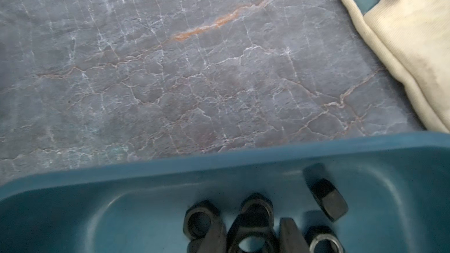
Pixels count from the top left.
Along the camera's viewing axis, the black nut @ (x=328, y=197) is 0.114 m out.
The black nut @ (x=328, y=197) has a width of 0.014 m.
